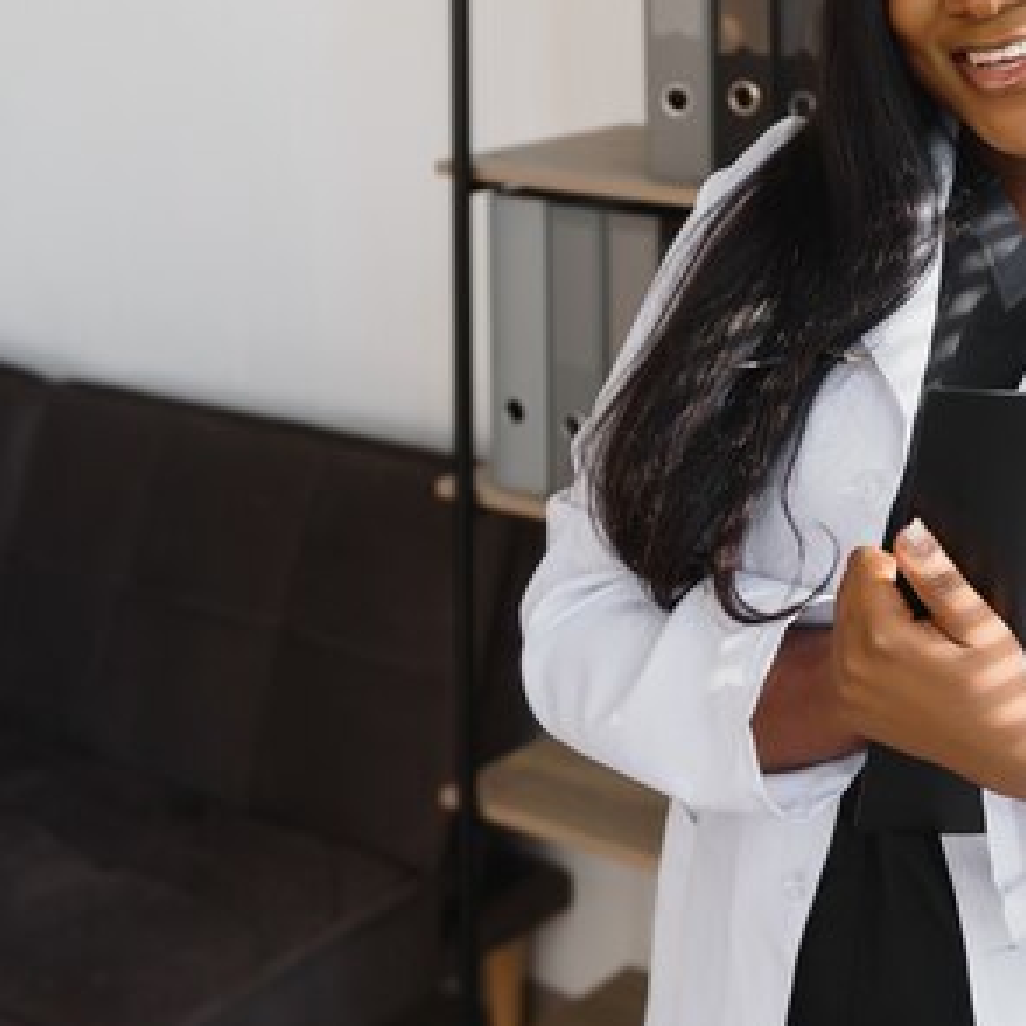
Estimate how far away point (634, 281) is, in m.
2.523
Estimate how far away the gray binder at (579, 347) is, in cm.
258.2
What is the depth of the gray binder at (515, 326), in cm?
264.3
